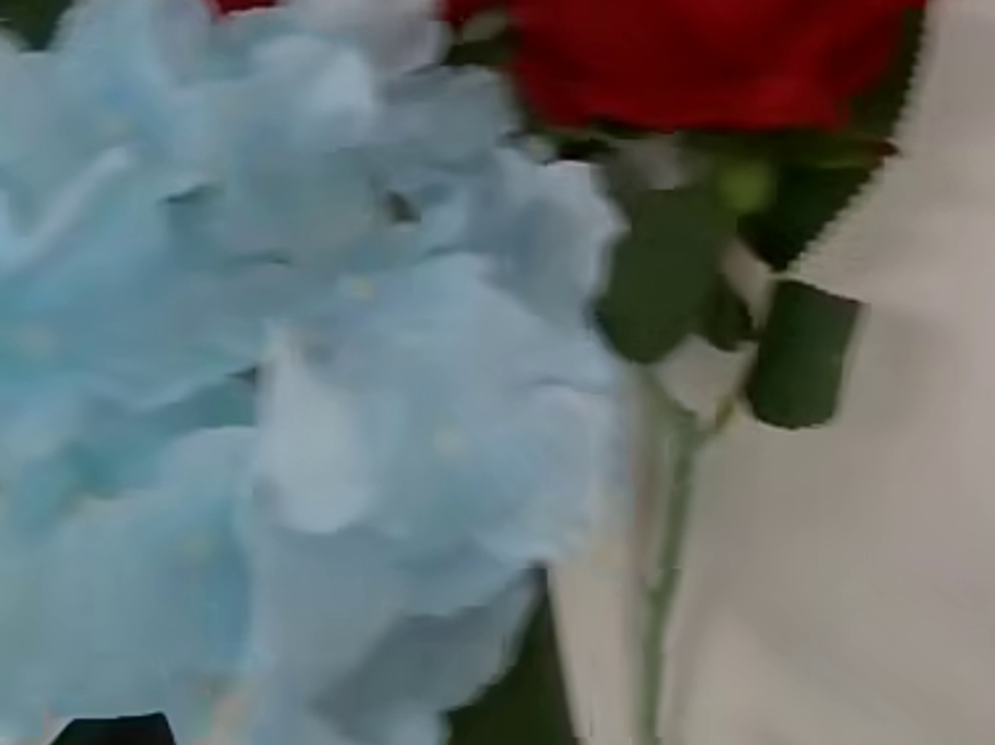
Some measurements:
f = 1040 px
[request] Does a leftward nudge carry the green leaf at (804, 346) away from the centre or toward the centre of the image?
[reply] toward the centre
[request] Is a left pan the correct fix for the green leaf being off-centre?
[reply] no
